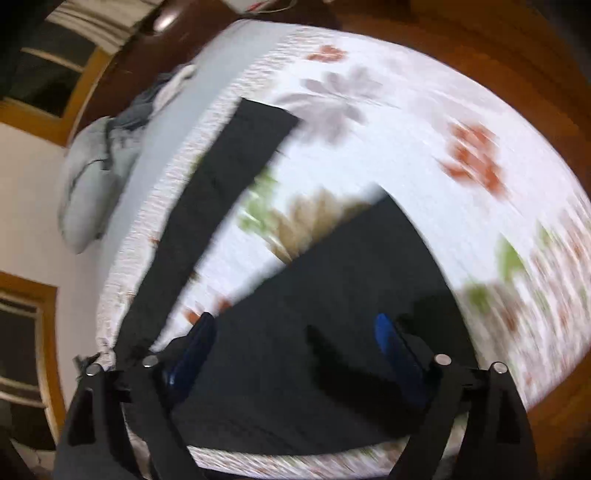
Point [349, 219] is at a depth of 21.2 cm.
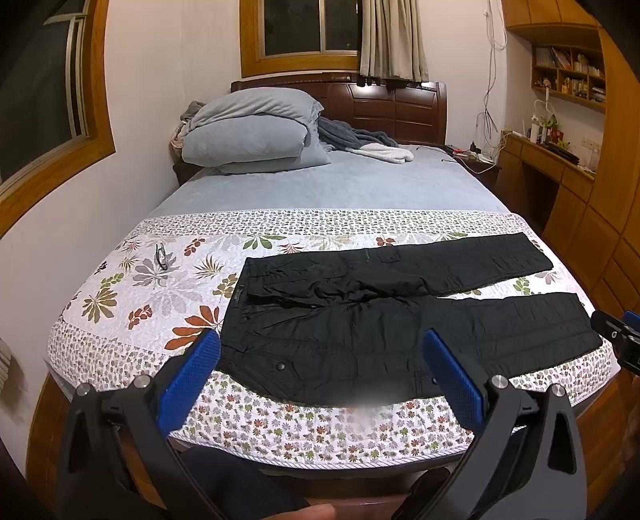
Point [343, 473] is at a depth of 27.9 cm.
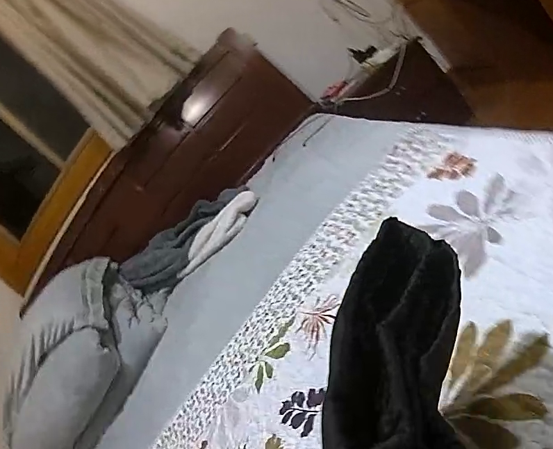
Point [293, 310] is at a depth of 67.6 cm.
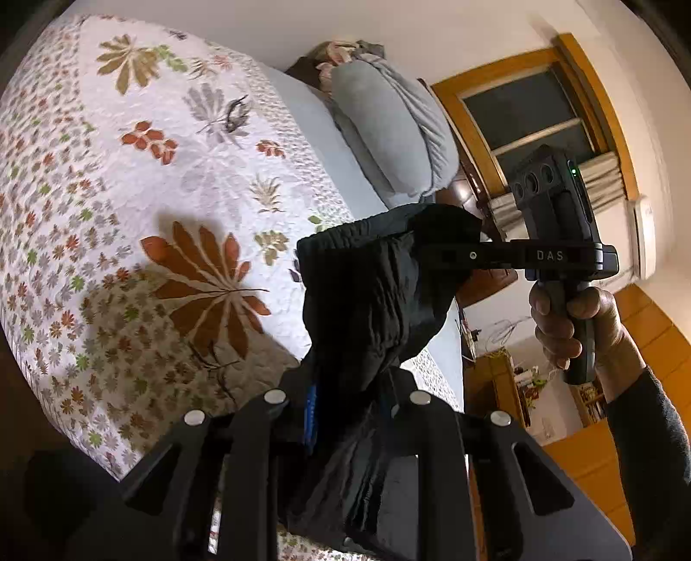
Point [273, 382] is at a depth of 30.0 cm.
